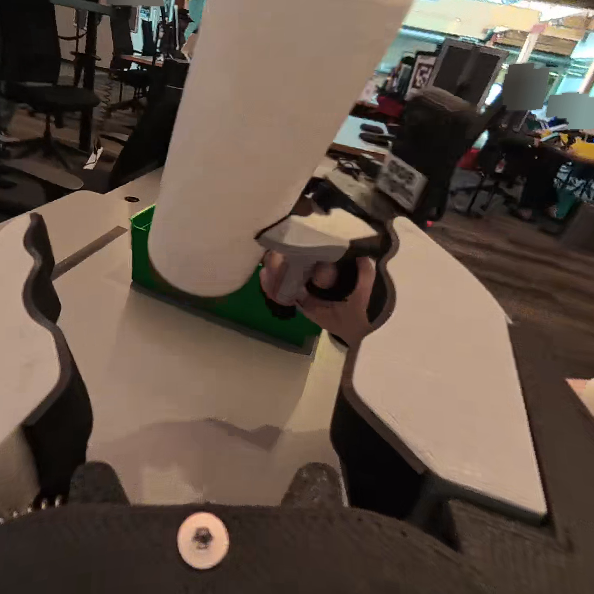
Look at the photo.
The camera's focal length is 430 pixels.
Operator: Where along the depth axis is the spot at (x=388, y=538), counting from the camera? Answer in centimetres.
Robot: 5.7 centimetres
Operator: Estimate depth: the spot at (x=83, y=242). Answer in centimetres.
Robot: 66.3 centimetres
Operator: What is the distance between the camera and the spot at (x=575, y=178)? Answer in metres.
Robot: 4.933 metres
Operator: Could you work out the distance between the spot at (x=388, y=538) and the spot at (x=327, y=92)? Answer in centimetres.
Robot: 14.7 centimetres
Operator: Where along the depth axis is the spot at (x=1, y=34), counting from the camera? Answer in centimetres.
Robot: 209.1 centimetres
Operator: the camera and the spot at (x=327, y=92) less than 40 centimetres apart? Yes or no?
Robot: yes
